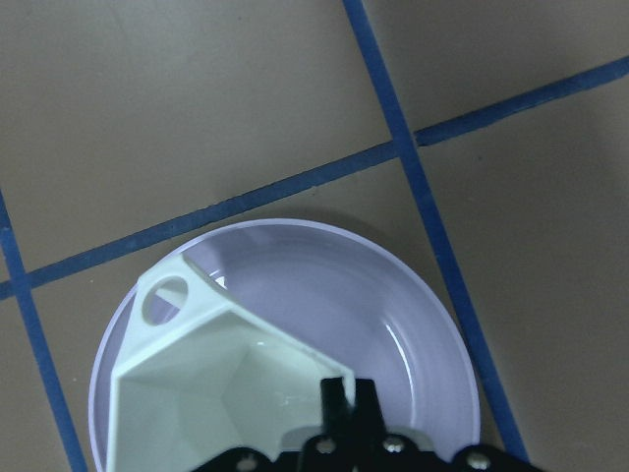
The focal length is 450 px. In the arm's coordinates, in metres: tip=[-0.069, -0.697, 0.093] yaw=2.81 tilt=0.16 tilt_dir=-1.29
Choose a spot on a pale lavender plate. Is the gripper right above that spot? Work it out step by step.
Pale lavender plate: pixel (393, 315)
Spot straight below the gripper: (355, 348)
Offset right in the image ≈ 0.020 m
Offset up in the image ≈ 0.019 m
Image right, in the arm's axes = (cos(yaw), sin(yaw)) = (cos(2.81), sin(2.81)) = (-0.946, 0.326)
Image up, in the arm's axes = (-sin(yaw), cos(yaw)) = (-0.326, -0.946)
Move = offset right × image right + offset up × image up = 0.020 × (-0.946, 0.326) + 0.019 × (-0.326, -0.946) = (-0.025, -0.011) m
Target = tip + move = (-0.069, -0.697) + (-0.025, -0.011) = (-0.094, -0.708) m
Length of the move = √((-0.025)² + (-0.011)²) = 0.027 m
Lined up (within 0.02 m)? 0.027 ≥ 0.02, so no
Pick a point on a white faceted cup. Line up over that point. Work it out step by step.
White faceted cup: pixel (206, 393)
Spot straight below the gripper: (355, 348)
Offset right in the image ≈ -0.066 m
Offset up in the image ≈ -0.011 m
Image right, in the arm's axes = (cos(yaw), sin(yaw)) = (cos(2.81), sin(2.81)) = (-0.946, 0.326)
Image up, in the arm's axes = (-sin(yaw), cos(yaw)) = (-0.326, -0.946)
Move = offset right × image right + offset up × image up = -0.066 × (-0.946, 0.326) + (-0.011) × (-0.326, -0.946) = (0.066, -0.011) m
Target = tip + move = (-0.069, -0.697) + (0.066, -0.011) = (-0.003, -0.708) m
Length of the move = √(0.066² + (-0.011)²) = 0.067 m
Lined up before the move (within 0.02 m)? 0.067 ≥ 0.02, so no
